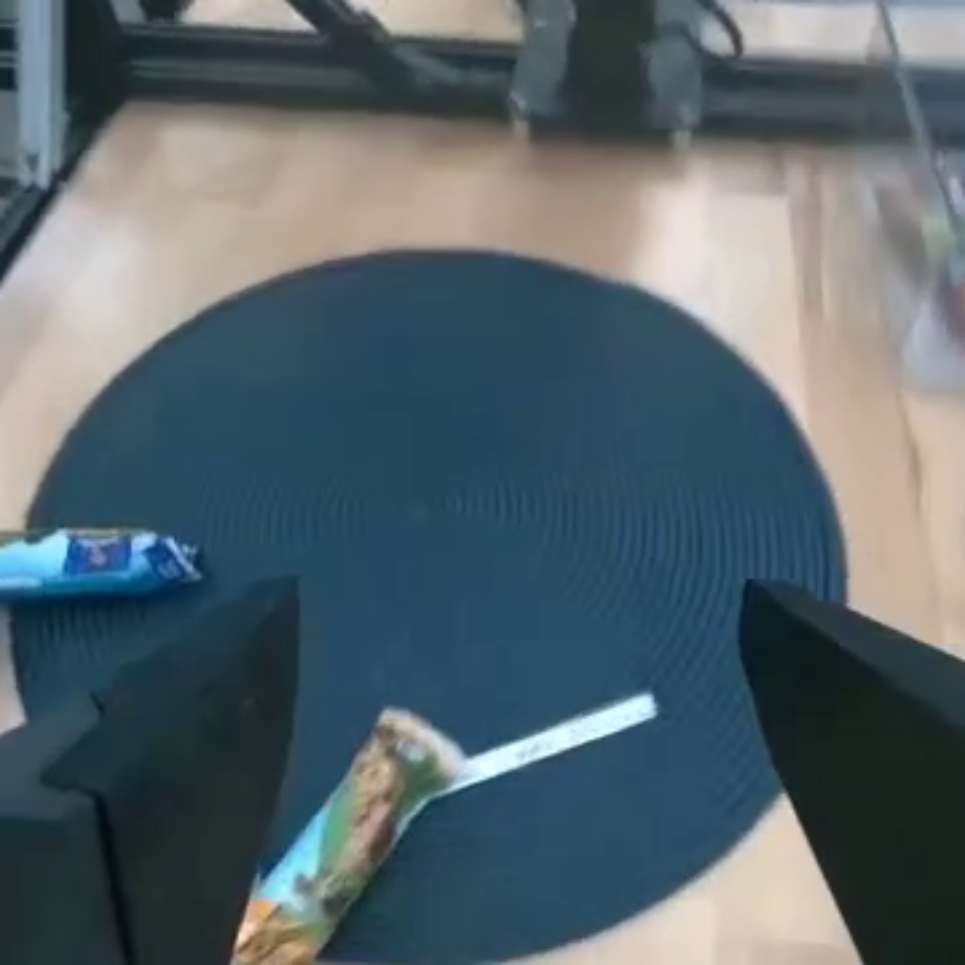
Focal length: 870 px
Give me the fingertip distance to the thin white strip seen at (623, 714). Answer in a sentence. The gap between the jaw tips and the thin white strip seen at (623, 714) is about 26.3 centimetres.
